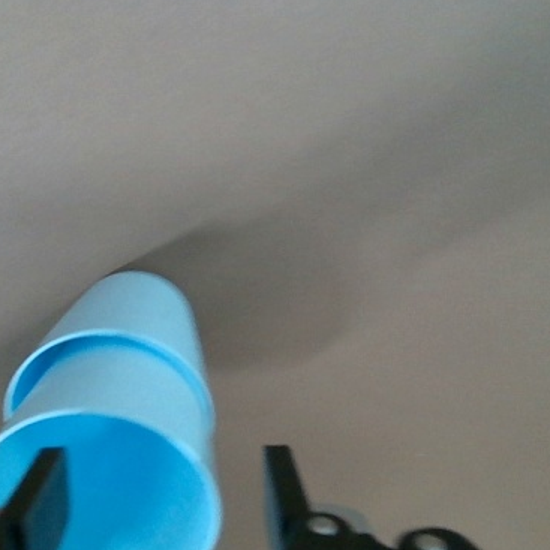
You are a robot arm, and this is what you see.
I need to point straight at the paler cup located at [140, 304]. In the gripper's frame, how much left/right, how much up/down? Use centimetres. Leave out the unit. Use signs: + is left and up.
1.4, 3.4
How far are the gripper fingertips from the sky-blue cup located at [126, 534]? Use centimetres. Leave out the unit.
3.3
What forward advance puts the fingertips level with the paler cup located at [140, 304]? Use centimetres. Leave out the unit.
6.7
